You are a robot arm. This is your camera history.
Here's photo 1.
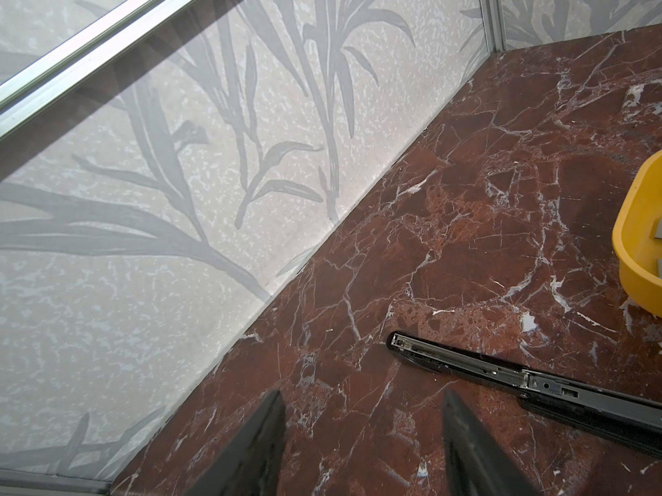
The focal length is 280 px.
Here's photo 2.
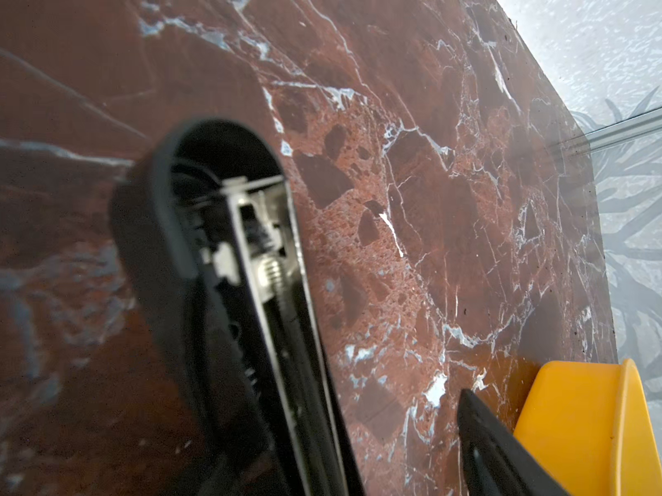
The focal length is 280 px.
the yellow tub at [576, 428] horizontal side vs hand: right
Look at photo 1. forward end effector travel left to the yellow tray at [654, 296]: 114mm
